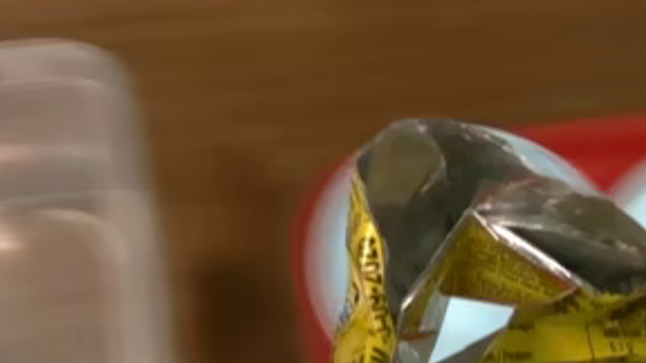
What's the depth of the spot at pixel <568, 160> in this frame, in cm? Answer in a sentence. From where the picture was taken, the spot at pixel <568, 160> is about 35.1 centimeters away.
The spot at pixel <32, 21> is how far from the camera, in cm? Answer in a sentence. The distance from the camera to the spot at pixel <32, 21> comes out to 37.1 centimeters.
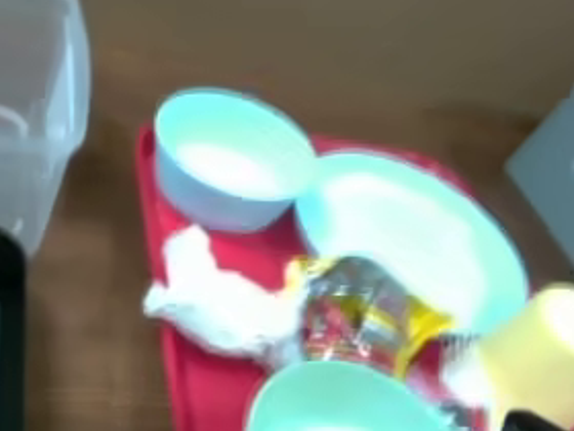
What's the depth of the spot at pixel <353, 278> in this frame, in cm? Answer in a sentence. From where the picture was taken, the spot at pixel <353, 278> is about 39.1 centimeters away.
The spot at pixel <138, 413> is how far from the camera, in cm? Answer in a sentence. The distance from the camera to the spot at pixel <138, 413> comes out to 33.5 centimeters.
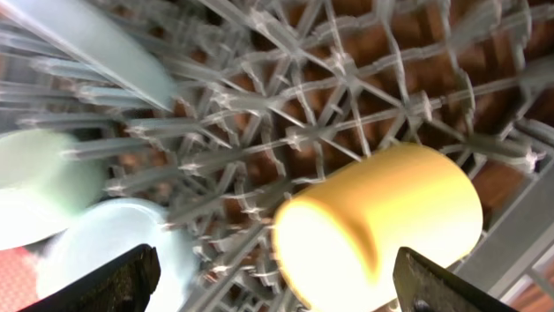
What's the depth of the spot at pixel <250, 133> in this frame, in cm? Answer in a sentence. From where the picture was taken, the spot at pixel <250, 133> is about 27.5 centimeters away.
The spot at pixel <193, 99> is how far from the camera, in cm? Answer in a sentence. The distance from the camera to the spot at pixel <193, 99> comes out to 27.5 centimeters.
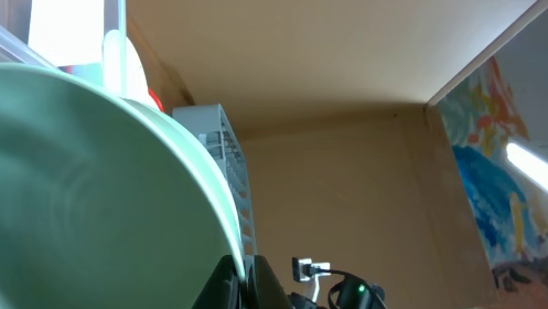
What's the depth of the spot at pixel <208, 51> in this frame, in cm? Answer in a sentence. From where the picture was taken, the spot at pixel <208, 51> is about 70.3 centimeters away.
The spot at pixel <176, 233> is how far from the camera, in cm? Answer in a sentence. The distance from the camera to the spot at pixel <176, 233> comes out to 12.3 centimeters.
